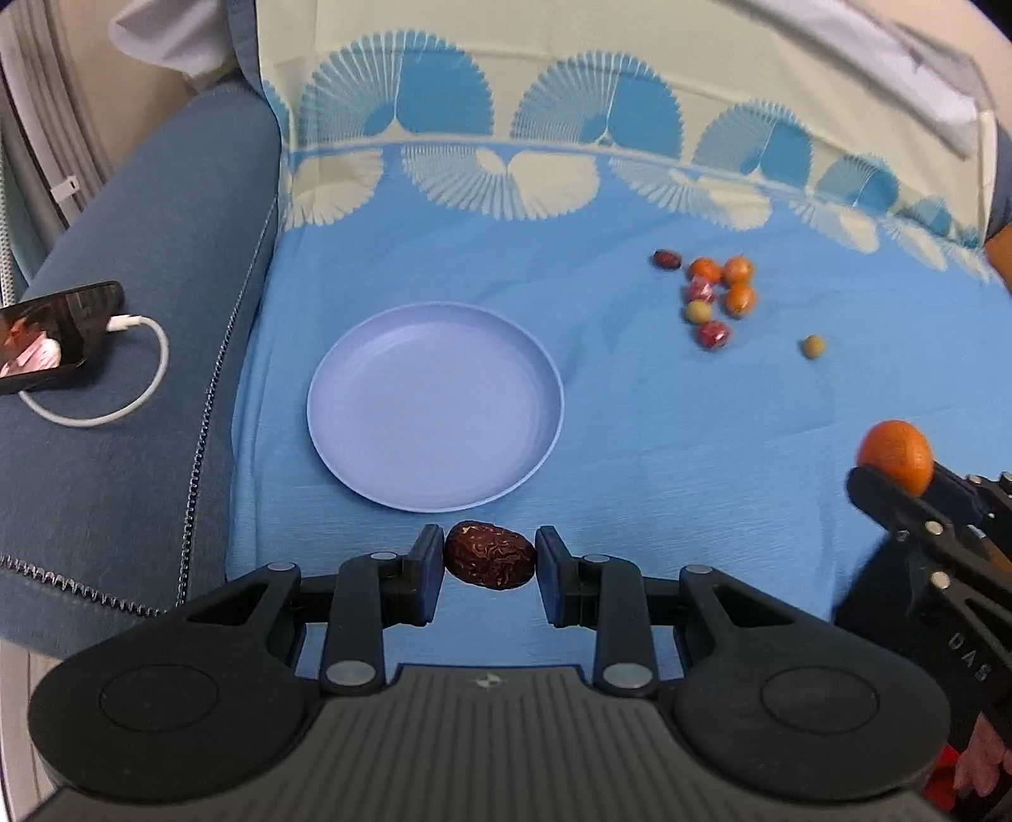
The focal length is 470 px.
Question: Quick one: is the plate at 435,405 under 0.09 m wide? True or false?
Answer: False.

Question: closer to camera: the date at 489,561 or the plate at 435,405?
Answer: Of the date at 489,561 and the plate at 435,405, nearest the camera position is the date.

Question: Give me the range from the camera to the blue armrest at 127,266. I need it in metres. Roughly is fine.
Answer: Seen from the camera, the blue armrest at 127,266 lies at a depth of 0.26 m.

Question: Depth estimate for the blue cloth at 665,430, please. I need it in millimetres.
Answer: Relative to the camera, the blue cloth at 665,430 sits at a depth of 384 mm.

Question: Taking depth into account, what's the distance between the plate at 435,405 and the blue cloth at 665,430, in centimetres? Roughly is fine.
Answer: The blue cloth at 665,430 lies at a distance from the plate at 435,405 of about 19 cm.

